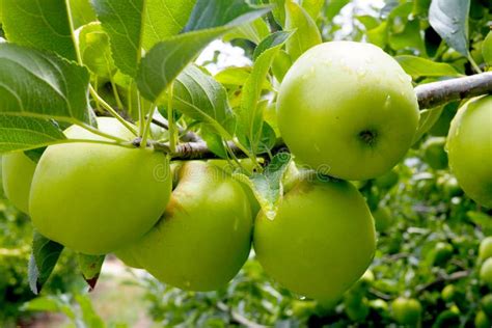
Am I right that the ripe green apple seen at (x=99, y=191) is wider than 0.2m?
no
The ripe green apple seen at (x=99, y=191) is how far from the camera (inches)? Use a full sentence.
The z-distance from the camera to the ripe green apple seen at (x=99, y=191) is 15.9in.
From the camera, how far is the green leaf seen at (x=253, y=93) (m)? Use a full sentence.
The range from the camera to the green leaf seen at (x=253, y=93) is 0.445m.
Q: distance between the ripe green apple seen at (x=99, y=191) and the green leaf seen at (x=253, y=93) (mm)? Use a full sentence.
A straight line from the ripe green apple seen at (x=99, y=191) to the green leaf seen at (x=253, y=93) would be 101mm long.
